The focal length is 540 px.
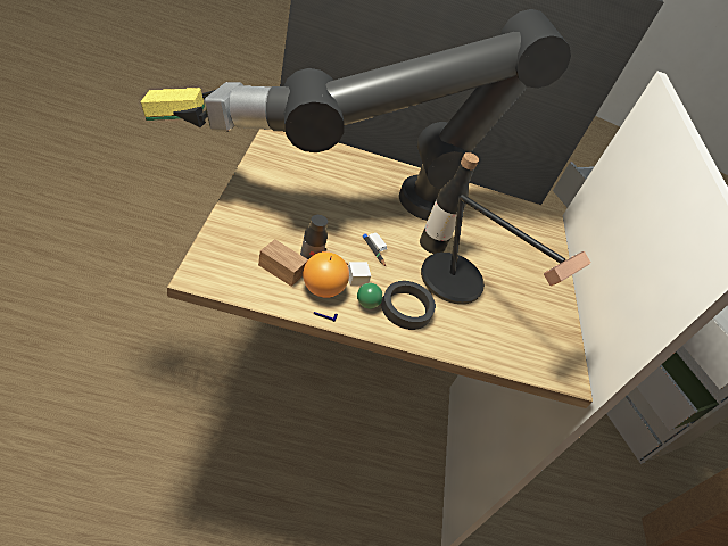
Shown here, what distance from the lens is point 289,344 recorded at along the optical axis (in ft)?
6.535

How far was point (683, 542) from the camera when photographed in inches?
65.56

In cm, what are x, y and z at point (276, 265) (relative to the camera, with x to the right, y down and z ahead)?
(-15.6, -1.3, 98.2)

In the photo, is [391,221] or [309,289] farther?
[391,221]

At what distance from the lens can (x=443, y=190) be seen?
1056 mm

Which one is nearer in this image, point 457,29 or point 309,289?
point 309,289

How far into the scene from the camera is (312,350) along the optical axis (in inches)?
78.50

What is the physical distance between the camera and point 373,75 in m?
0.933

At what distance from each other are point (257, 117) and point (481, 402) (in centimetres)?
108.8

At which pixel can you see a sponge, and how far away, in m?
(170, 102), 0.975 m

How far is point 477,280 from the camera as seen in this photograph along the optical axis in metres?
1.094

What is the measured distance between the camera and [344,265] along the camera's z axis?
96.3cm

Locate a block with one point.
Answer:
(282, 262)

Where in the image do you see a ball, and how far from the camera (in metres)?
(370, 295), 0.967 metres

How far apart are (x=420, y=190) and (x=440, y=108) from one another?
0.338 meters

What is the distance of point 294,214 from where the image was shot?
1.127 m

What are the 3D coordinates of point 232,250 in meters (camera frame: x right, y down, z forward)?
(-0.245, -0.041, 1.021)

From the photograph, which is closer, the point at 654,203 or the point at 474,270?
the point at 654,203

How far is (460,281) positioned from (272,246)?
1.235 feet

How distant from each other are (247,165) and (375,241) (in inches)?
13.37
